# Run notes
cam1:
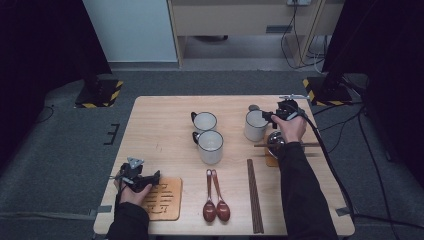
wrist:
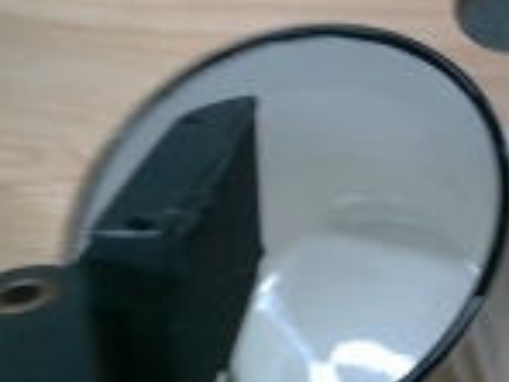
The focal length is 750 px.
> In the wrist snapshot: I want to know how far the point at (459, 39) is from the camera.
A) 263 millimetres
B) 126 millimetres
A
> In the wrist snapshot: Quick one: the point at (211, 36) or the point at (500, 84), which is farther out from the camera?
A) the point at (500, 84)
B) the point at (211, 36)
B
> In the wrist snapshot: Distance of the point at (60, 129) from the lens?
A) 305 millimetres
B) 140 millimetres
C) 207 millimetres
A
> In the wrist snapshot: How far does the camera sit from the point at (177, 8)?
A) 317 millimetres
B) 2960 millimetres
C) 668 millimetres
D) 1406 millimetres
A
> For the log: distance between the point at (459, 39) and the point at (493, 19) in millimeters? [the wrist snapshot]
16 millimetres
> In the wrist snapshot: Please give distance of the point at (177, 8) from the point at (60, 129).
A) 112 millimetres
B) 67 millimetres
B
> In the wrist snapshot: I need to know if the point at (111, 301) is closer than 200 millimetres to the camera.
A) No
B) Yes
B
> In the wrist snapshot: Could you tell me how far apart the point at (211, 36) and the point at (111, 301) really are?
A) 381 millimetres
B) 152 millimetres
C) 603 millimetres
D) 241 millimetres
D
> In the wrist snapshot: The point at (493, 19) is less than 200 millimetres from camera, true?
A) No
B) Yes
A
